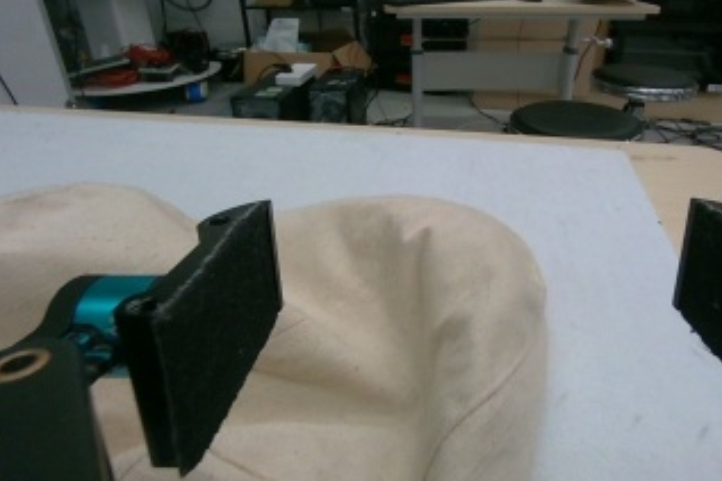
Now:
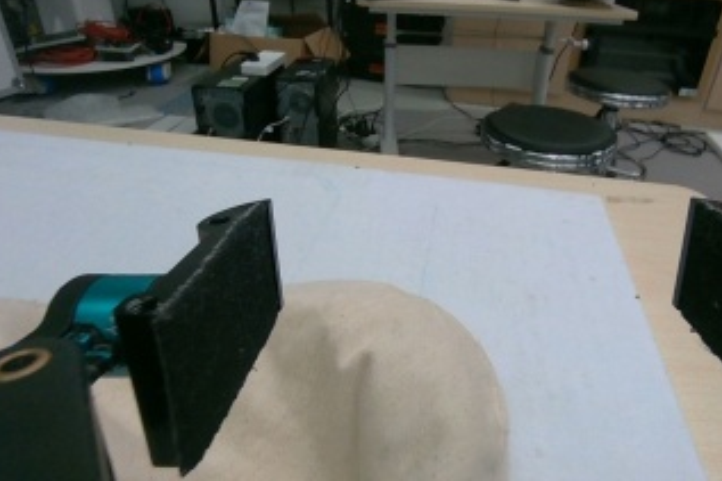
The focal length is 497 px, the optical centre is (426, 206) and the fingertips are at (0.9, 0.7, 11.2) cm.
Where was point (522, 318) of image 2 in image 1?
[555, 237]
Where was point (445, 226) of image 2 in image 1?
[481, 174]
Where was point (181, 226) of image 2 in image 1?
[224, 193]
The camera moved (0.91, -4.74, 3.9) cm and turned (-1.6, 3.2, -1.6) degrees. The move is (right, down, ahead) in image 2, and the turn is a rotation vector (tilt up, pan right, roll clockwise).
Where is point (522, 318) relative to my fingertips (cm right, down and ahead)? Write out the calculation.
Match in image 1: (555, 237)
Lens distortion: small
Without the rotation = (555, 237) rotated by (1.6, -3.2, 1.6) degrees = (525, 226)
Disparity in y = 226 - 318 = -92 px
Pixels from centre = 226 - 206 = 20 px
Depth = (focal length * move down - pixels from centre * move ahead) / disparity = (497 * (-4.74) - 20 * 3.9) / (-92) = (-2355.78 - 78) / (-92) = -2433.78 / (-92) = 26.5 cm
Right of the camera = (x - centre x) * depth / focal length = (522 - 426) * 26.5 / 497 = 5.1 cm
Down from the camera = (y - centre y) * depth / focal length = (318 - 206) * 26.5 / 497 = 6.0 cm
From the fingertips = (right, down, depth) - fingertips = (5.1, 6.0, 26.5) - (0.9, 0.7, 11.2) = (4.2, 5.3, 15.3) cm
Between the fingers? no
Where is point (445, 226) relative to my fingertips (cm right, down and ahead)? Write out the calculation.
Match in image 1: (481, 174)
Lens distortion: small
Without the rotation = (481, 174) rotated by (1.6, -3.2, 1.6) degrees = (454, 161)
Disparity in y = 161 - 226 = -65 px
Pixels from centre = 161 - 206 = -45 px
Depth = (focal length * move down - pixels from centre * move ahead) / disparity = (497 * (-4.74) - (-45) * 3.9) / (-65) = (-2355.78 - (-175.5)) / (-65) = -2180.28 / (-65) = 33.5 cm
Right of the camera = (x - centre x) * depth / focal length = (445 - 426) * 33.5 / 497 = 1.3 cm
Down from the camera = (y - centre y) * depth / focal length = (226 - 206) * 33.5 / 497 = 1.3 cm
From the fingertips = (right, down, depth) - fingertips = (1.3, 1.3, 33.5) - (0.9, 0.7, 11.2) = (0.4, 0.6, 22.3) cm
Between the fingers? no
